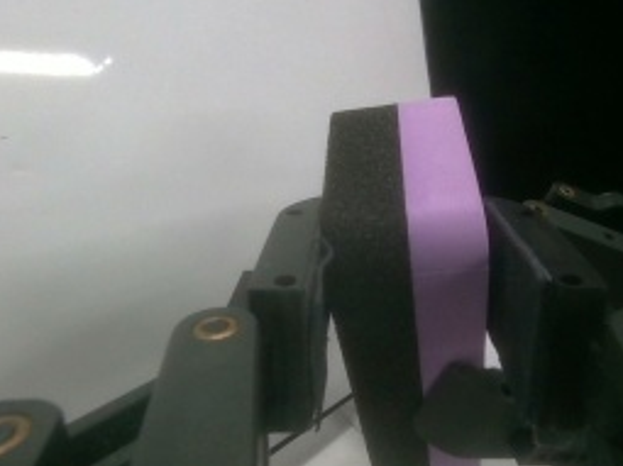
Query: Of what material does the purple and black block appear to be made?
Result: Dense foam
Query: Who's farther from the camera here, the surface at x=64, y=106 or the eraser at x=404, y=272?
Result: The surface at x=64, y=106 is farther.
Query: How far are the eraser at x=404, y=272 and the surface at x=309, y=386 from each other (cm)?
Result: The distance is about 2.3cm.
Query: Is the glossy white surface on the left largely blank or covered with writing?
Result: The white surface is largely blank.
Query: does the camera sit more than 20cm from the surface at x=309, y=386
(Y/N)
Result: N
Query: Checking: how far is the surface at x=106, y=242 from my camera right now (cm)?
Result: Estimated at 17.8cm.
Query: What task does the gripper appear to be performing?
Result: The gripper appears to be grasping a two-coloured block beside a white surface.
